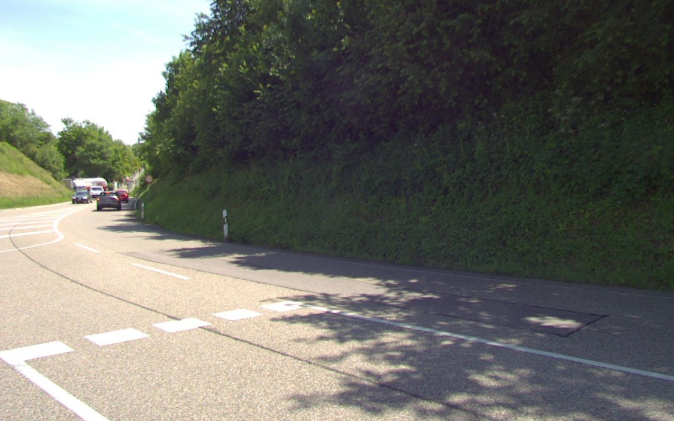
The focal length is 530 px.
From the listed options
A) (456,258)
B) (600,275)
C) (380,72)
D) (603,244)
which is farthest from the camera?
(380,72)

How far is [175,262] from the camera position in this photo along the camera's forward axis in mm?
10458

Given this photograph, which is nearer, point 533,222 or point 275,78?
point 533,222

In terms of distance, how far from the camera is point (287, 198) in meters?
17.8

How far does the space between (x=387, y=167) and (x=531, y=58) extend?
4.75 metres

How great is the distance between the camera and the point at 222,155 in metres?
24.1

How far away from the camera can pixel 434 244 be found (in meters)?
12.2

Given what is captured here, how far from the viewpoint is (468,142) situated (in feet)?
44.2

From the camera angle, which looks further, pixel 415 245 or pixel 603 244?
pixel 415 245

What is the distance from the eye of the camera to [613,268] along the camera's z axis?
30.4 feet

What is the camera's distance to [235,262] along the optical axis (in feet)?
35.3

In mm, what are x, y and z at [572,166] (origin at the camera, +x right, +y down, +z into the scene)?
(4969, -905, 11436)

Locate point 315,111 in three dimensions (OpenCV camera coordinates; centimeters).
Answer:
(-71, -316, 1725)

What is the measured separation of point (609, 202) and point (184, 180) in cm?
2414

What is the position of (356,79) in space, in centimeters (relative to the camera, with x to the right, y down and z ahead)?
(58, -397, 1629)

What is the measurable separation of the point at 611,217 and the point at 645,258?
3.74 ft

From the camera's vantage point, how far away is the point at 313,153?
1900cm

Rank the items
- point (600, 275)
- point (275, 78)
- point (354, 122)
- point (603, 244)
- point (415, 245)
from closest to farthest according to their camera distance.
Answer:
point (600, 275)
point (603, 244)
point (415, 245)
point (354, 122)
point (275, 78)

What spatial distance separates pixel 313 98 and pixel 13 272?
11.1m

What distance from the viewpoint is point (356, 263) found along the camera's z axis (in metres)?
10.5

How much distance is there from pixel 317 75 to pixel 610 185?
9.70m

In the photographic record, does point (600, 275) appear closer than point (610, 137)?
Yes

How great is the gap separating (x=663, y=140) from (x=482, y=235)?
150 inches
